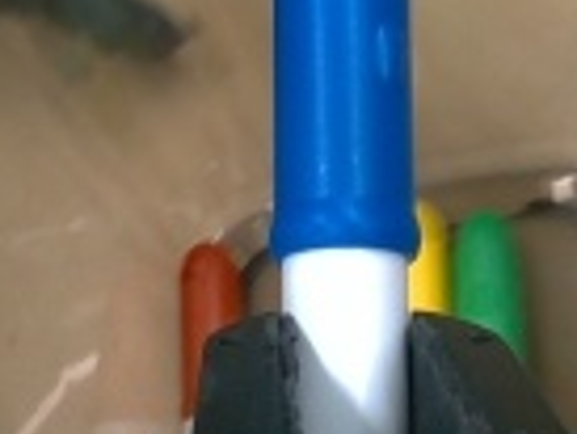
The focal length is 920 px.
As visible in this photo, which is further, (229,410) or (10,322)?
(10,322)

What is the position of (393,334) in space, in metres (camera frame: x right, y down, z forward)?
(0.012, 0.013, 0.104)

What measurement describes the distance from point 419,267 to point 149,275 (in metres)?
0.079

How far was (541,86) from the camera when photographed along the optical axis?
0.260 metres

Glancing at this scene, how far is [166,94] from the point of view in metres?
0.280

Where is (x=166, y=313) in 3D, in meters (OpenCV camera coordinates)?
(-0.034, 0.027, 0.253)

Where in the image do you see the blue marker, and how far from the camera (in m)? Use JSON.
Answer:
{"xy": [343, 90], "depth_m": 0.112}

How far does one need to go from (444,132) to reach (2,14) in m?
0.128

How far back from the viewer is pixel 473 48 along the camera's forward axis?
0.882 feet

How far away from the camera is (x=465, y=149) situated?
10.12 inches

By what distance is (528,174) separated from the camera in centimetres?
25.0

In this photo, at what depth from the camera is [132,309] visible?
25.6 cm

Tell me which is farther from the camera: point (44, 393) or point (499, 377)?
point (44, 393)

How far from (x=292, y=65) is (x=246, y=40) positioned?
16.8 cm

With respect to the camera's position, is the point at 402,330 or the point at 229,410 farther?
the point at 402,330

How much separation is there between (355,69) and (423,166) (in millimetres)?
147

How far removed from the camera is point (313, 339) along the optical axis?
0.337 feet

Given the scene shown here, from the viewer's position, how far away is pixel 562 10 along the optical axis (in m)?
0.268
